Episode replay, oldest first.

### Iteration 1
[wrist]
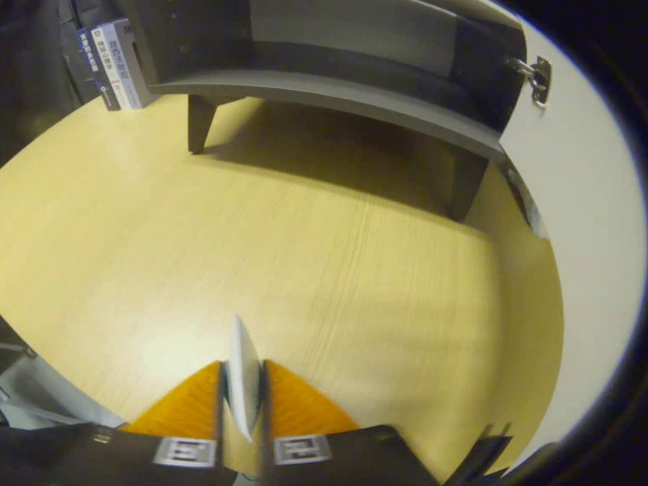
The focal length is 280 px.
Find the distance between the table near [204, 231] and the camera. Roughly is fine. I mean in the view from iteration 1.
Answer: About 24 centimetres.
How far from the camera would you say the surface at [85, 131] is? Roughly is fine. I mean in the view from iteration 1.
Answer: About 35 centimetres.

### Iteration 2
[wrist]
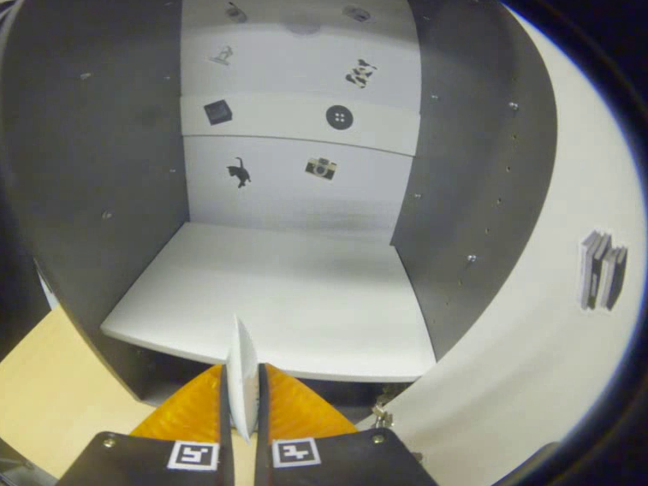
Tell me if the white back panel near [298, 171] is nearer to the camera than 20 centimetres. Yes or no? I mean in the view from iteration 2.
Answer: No.
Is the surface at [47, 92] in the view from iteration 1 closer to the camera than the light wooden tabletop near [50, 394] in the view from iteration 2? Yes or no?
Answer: No.

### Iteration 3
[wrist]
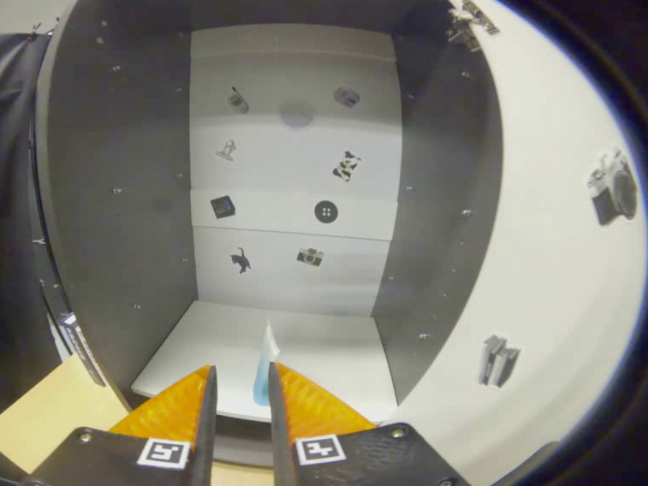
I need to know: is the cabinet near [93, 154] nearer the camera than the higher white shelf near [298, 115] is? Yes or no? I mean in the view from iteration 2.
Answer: Yes.
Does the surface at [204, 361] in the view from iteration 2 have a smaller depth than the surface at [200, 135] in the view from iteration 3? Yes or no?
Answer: Yes.
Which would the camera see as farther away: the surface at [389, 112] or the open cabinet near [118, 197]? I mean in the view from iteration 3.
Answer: The surface at [389, 112].
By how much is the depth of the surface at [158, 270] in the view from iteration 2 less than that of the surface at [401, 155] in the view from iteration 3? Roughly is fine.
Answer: 13 centimetres.
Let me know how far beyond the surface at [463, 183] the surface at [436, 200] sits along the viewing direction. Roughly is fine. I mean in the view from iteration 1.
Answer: About 4 centimetres.
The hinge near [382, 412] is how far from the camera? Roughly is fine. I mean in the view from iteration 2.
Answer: About 26 centimetres.
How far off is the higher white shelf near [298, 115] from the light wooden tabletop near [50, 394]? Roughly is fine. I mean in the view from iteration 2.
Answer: About 76 centimetres.
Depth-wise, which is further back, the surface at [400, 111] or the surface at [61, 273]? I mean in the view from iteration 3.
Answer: The surface at [400, 111].
